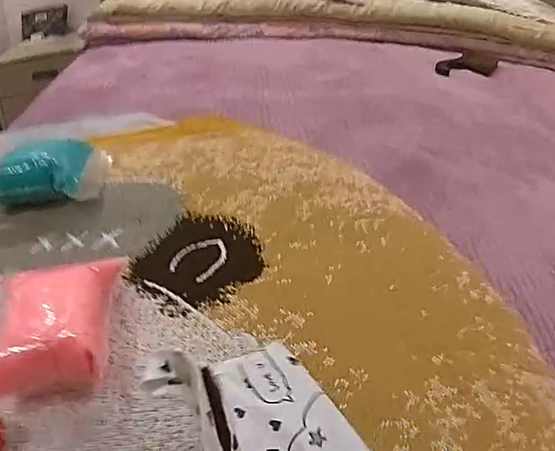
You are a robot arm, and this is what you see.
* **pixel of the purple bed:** column 489, row 142
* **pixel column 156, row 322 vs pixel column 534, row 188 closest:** pixel column 156, row 322
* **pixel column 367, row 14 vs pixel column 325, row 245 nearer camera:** pixel column 325, row 245
